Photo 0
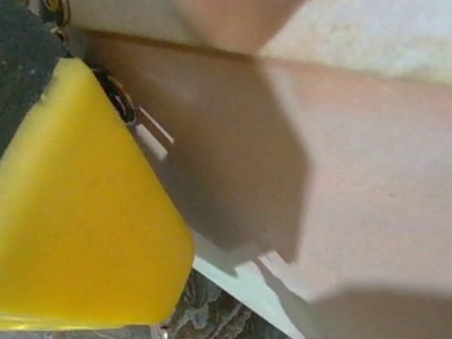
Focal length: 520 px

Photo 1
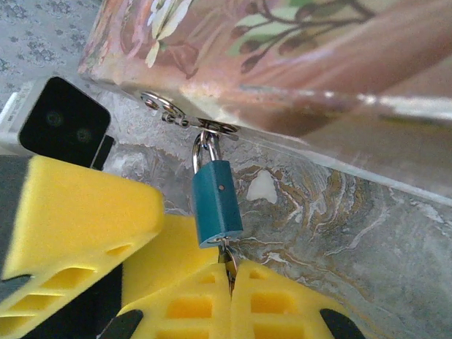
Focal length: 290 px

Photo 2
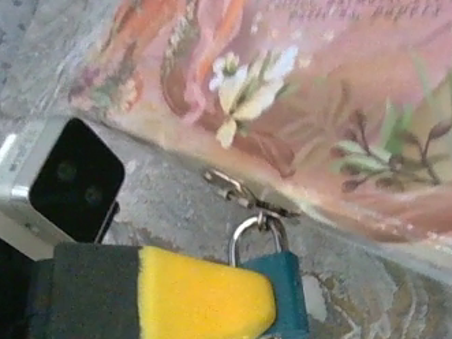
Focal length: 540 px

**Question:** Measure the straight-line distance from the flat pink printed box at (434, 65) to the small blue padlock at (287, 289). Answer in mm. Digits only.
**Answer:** 75

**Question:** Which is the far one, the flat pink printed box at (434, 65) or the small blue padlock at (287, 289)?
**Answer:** small blue padlock

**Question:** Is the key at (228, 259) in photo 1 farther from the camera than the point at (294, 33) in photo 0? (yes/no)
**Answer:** yes

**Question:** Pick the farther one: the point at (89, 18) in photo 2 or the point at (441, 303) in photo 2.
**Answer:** point at (89, 18) in photo 2

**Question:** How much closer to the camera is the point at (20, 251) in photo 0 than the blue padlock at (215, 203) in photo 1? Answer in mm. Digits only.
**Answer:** 31

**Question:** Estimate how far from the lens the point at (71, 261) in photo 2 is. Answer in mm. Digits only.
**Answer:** 158

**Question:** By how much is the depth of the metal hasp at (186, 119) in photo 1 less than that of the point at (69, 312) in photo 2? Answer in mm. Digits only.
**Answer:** 46

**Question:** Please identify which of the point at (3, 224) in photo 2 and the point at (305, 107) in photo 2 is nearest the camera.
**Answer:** point at (305, 107) in photo 2

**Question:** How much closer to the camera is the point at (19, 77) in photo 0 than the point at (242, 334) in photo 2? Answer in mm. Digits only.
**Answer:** 77

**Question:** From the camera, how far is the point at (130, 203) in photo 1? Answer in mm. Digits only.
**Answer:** 83

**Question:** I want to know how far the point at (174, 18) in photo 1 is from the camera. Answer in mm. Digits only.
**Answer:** 90

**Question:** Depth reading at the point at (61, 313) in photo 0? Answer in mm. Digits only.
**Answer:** 64

